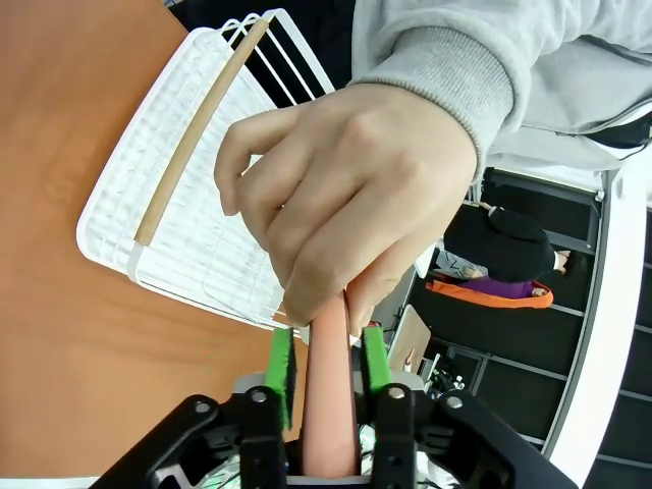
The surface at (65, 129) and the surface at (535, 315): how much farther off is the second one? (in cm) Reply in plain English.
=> The extra depth of the surface at (535, 315) over the surface at (65, 129) is 372.9 cm.
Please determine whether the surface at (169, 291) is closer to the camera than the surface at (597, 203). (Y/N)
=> Y.
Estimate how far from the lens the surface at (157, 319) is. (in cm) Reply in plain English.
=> The distance from the camera to the surface at (157, 319) is 45.5 cm.
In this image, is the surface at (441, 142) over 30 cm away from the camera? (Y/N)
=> N.
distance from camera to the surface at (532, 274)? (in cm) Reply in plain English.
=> The surface at (532, 274) has a depth from the camera of 194.5 cm.
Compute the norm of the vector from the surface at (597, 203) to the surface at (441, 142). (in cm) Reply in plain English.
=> The surface at (441, 142) lies at a distance from the surface at (597, 203) of about 535.7 cm.
